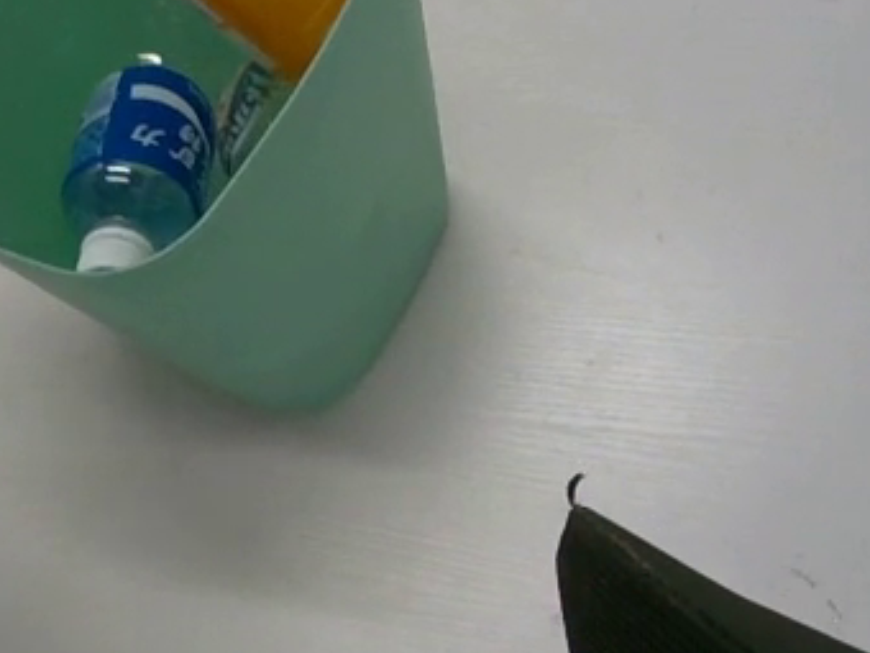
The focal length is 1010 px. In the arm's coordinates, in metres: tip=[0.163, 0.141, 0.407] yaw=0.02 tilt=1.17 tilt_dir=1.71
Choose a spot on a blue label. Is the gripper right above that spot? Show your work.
Blue label: pixel (149, 116)
Going straight down, the gripper lands at: (501, 644)
Offset right in the image ≈ -0.120 m
Offset up in the image ≈ 0.210 m
Image right, in the arm's axes = (cos(yaw), sin(yaw)) = (cos(0.02), sin(0.02)) = (1.000, 0.020)
Image up, in the arm's axes = (-sin(yaw), cos(yaw)) = (-0.020, 1.000)
Move = offset right × image right + offset up × image up = -0.120 × (1.000, 0.020) + 0.210 × (-0.020, 1.000) = (-0.124, 0.208) m
Goal = tip + move = (0.163, 0.141) + (-0.124, 0.208) = (0.039, 0.349) m
Distance to move = √((-0.124)² + 0.208²) = 0.242 m
Lined up (within 0.02 m)? 0.242 ≥ 0.02, so no
